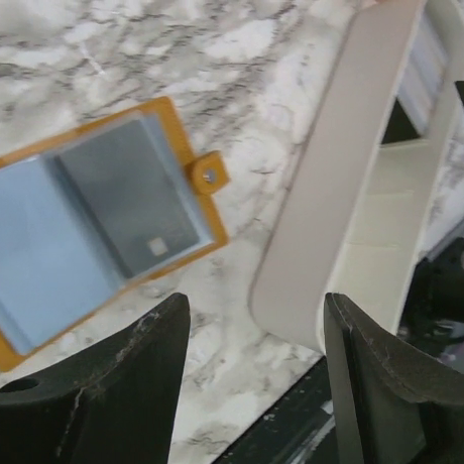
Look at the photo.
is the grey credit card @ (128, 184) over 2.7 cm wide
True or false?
true
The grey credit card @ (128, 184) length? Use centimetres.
8.9
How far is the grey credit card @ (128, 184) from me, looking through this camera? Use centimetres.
25.9
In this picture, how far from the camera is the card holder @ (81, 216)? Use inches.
10.1
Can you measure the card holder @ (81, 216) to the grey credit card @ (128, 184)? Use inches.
1.3
